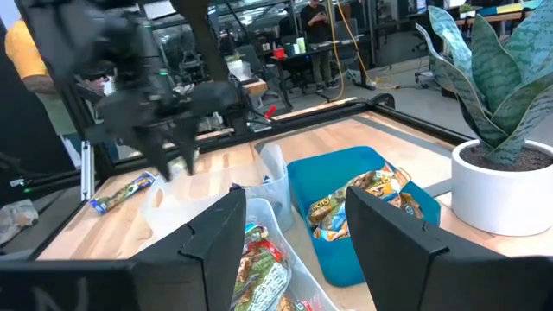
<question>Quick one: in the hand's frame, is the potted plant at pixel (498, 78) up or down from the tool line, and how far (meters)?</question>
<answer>0.031 meters up</answer>
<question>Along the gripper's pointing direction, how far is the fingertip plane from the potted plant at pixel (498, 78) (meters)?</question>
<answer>0.181 meters</answer>
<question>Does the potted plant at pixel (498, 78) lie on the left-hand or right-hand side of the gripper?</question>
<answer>right</answer>
